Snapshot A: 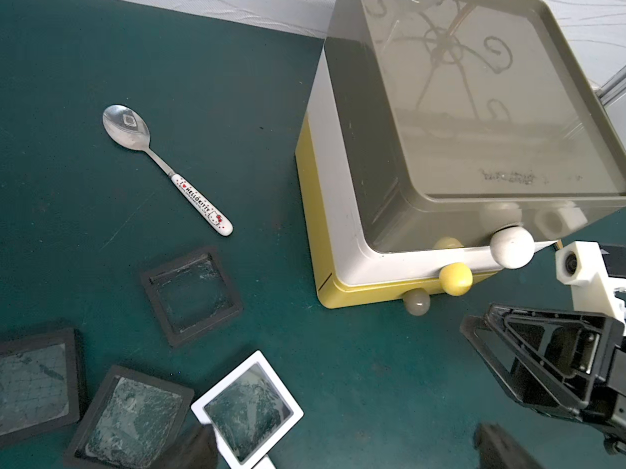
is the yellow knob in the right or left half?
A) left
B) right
B
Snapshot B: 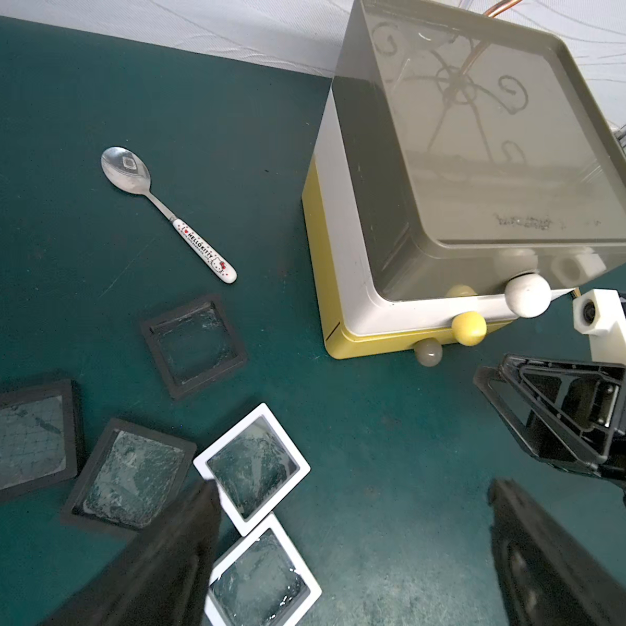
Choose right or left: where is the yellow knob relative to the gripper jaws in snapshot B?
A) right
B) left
A
